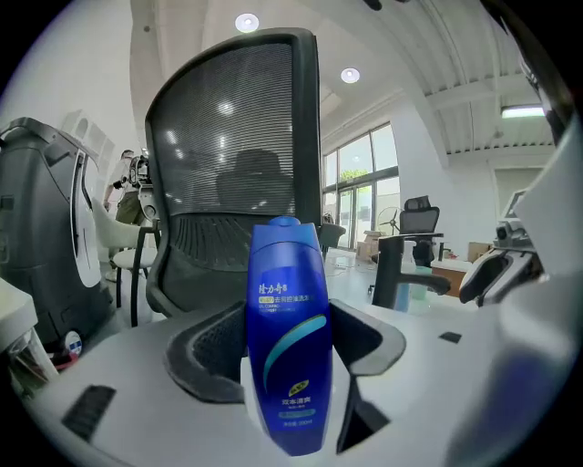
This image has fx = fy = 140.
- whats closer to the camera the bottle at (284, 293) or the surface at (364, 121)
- the bottle at (284, 293)
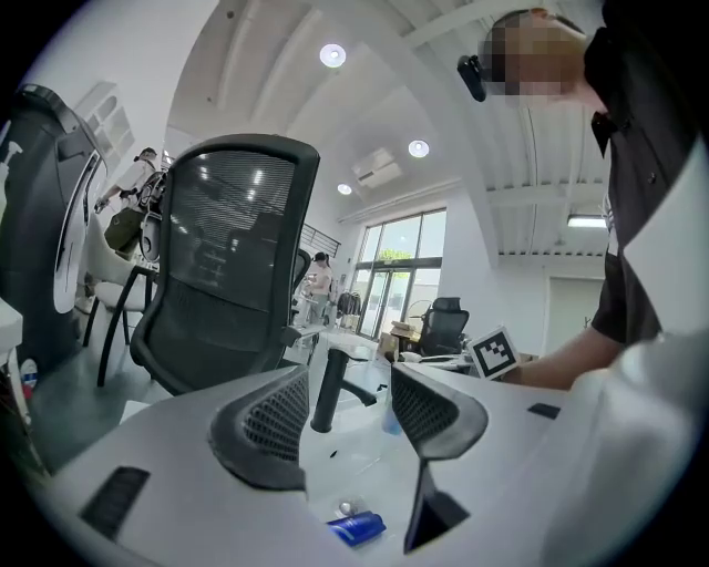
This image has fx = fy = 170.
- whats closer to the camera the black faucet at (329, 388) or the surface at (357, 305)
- the black faucet at (329, 388)
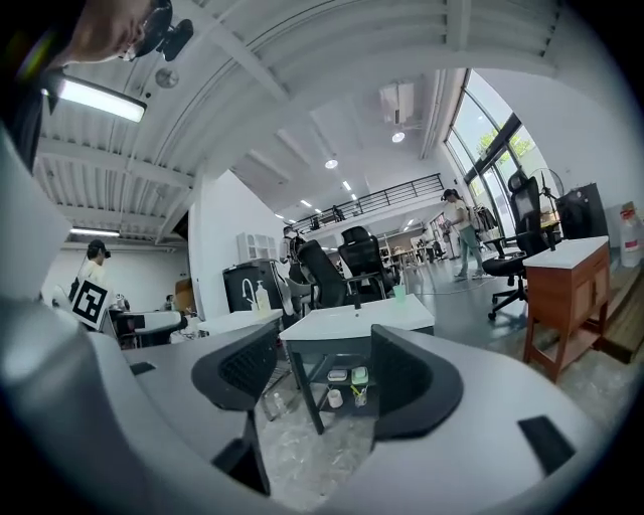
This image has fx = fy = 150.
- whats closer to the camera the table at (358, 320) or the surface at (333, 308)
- the table at (358, 320)
